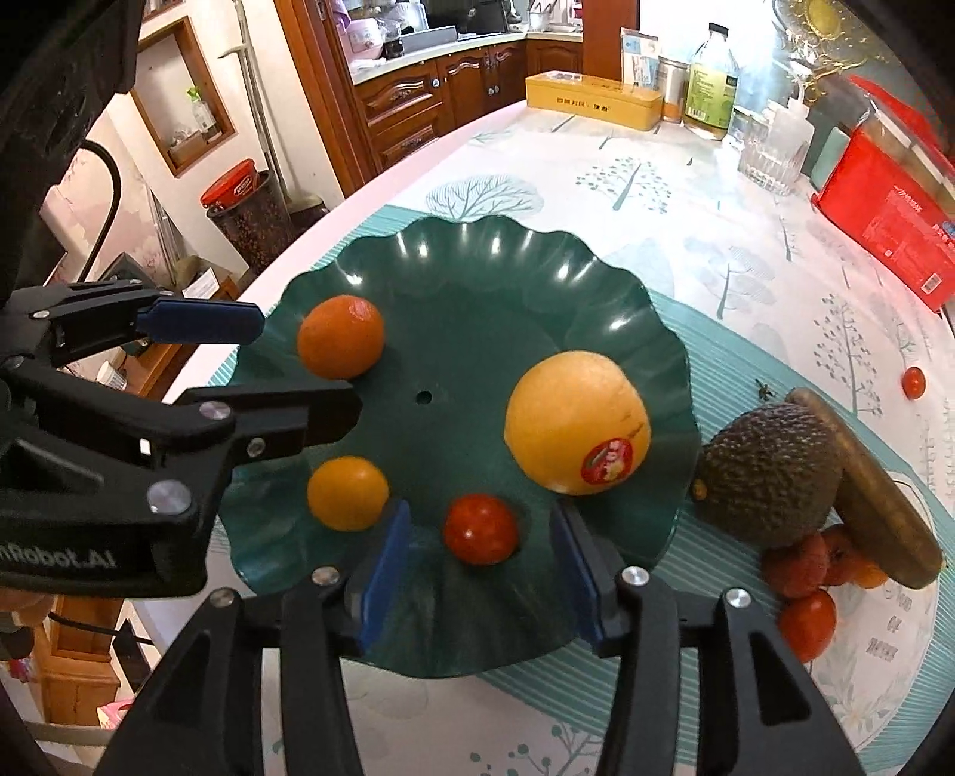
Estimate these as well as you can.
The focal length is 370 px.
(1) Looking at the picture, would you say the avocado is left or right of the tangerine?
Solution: right
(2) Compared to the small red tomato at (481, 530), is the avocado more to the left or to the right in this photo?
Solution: right
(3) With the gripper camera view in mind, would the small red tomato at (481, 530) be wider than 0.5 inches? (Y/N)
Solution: Y
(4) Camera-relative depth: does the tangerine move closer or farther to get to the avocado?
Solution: closer
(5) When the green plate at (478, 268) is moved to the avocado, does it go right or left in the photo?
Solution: right
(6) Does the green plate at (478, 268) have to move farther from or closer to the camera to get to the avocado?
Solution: closer
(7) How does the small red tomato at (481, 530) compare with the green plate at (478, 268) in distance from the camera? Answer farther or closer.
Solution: closer
